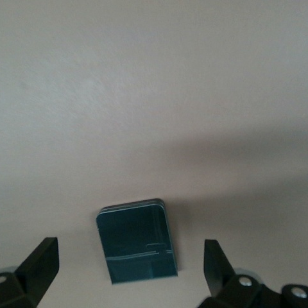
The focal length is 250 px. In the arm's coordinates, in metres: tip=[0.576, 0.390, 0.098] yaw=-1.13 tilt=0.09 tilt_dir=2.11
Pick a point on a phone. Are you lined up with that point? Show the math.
Phone: pixel (136, 243)
Spot straight below the gripper: (146, 202)
Error right in the picture: about -0.011 m
Error up in the picture: about -0.045 m
Picture right, in the arm's axes = (cos(yaw), sin(yaw)) = (cos(-1.13), sin(-1.13)) = (0.427, -0.904)
Picture up, in the arm's axes = (-sin(yaw), cos(yaw)) = (0.904, 0.427)
Move = error right * picture right + error up * picture up = -0.011 * (0.427, -0.904) + (-0.045) * (0.904, 0.427) = (-0.045, -0.009) m
Goal = tip + move = (0.576, 0.390) + (-0.045, -0.009) = (0.531, 0.381) m
Distance to move = sqrt((-0.045)^2 + (-0.009)^2) = 0.046 m
Lined up (within 0.02 m)? 0.046 >= 0.02, so no
